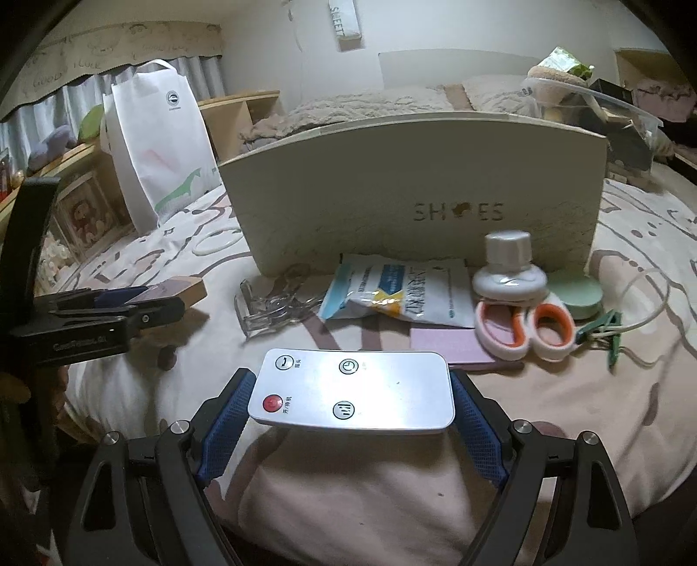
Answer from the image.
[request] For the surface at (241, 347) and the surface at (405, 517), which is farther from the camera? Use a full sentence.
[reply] Given the surface at (241, 347) and the surface at (405, 517), the farther one from the lens is the surface at (241, 347).
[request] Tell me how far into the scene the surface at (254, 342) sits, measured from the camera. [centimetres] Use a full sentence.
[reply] The camera sees the surface at (254, 342) at a depth of 17.4 cm.
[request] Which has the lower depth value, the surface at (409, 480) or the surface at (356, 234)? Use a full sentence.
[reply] Looking at the surface at (409, 480) and the surface at (356, 234), what sits nearer the lens is the surface at (409, 480).
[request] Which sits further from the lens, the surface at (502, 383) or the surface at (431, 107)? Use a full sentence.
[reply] Comparing the surface at (431, 107) with the surface at (502, 383), the object at greater depth is the surface at (431, 107).
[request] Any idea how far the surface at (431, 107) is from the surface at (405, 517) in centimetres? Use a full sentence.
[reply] A string stretched from the surface at (431, 107) to the surface at (405, 517) would measure 104.4 cm.
